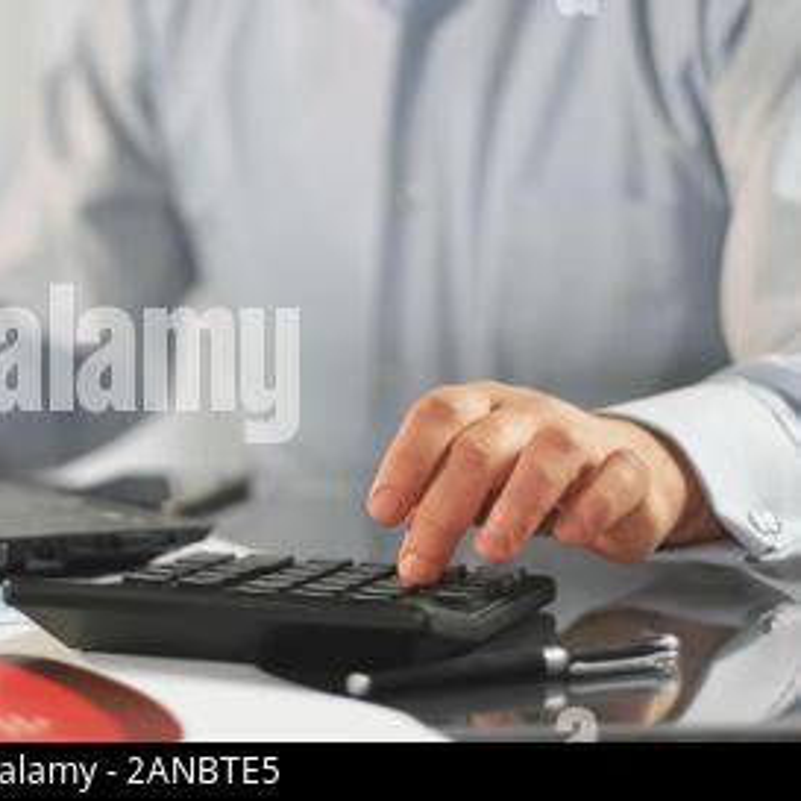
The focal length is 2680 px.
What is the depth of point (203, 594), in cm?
87.5
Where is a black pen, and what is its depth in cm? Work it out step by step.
Pixel: (500, 667)
Edges: (271, 673), (679, 649)
Span in pixels = sqrt((679 - 271)**2 + (673 - 649)**2) = 409 px
Real span ~ 12.8 cm
Distance = focal length * real span / span in pixels = 2680 * 12.8 / 409 = 83.9 cm
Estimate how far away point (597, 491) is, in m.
0.964
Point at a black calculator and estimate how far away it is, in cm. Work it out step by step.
Pixel: (286, 611)
Edges: (10, 600), (538, 611)
Span in pixels = sqrt((538 - 10)**2 + (611 - 600)**2) = 528 px
Real span ~ 17.1 cm
Distance = focal length * real span / span in pixels = 2680 * 17.1 / 528 = 86.8 cm
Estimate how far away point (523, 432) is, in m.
0.956
